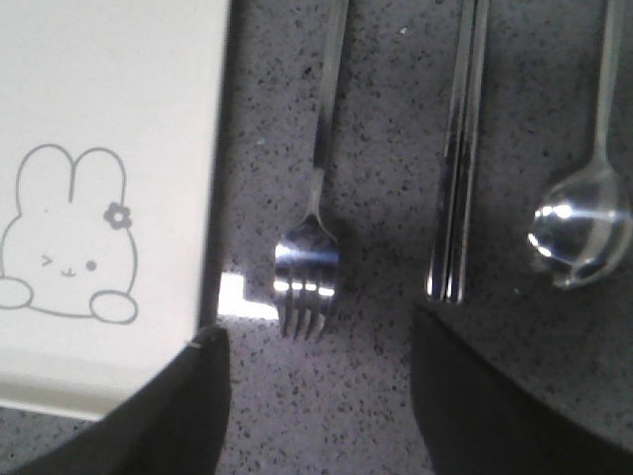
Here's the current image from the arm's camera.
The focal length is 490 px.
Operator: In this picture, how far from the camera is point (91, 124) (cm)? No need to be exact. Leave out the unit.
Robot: 20
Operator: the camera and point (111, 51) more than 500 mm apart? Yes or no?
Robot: No.
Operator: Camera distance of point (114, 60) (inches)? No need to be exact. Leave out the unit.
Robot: 8
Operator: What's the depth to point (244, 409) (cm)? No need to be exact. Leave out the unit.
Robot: 21
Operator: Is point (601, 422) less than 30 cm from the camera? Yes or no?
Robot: Yes.
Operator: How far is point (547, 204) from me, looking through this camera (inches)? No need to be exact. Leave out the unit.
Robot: 8
